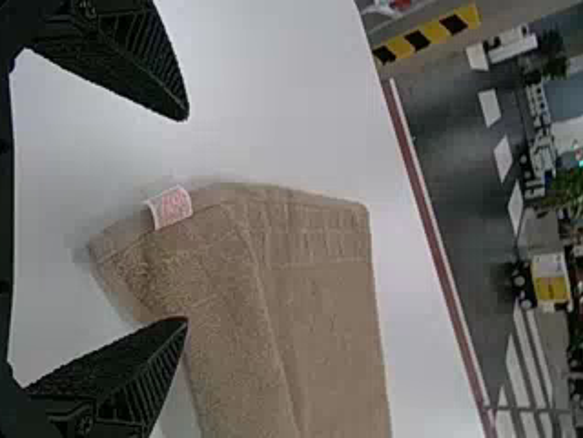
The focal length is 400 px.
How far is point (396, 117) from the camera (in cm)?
294.1
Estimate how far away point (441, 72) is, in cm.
449.2
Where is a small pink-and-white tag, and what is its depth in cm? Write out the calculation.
Position in the image: (168, 205)
Edges: (152, 213), (189, 199)
Size in the image = √((189 - 152)² + (213 - 199)²) = 40 px
Physical size ≈ 2.8 cm
Depth = focal length × physical size / size in the image = 400 × 2.8 / 40 = 28.0 cm
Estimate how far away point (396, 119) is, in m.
2.936
